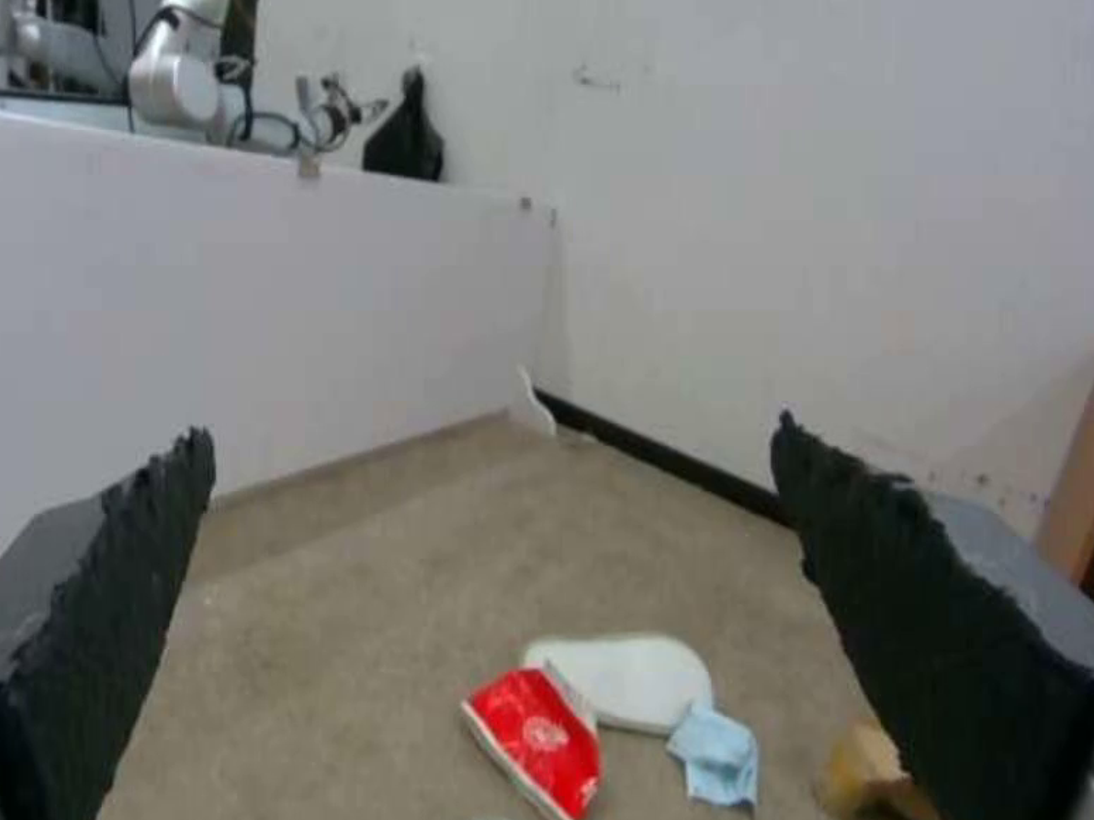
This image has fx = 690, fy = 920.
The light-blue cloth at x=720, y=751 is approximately 9.7 centimeters in width.
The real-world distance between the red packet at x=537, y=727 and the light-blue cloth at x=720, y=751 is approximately 22.2 centimeters.
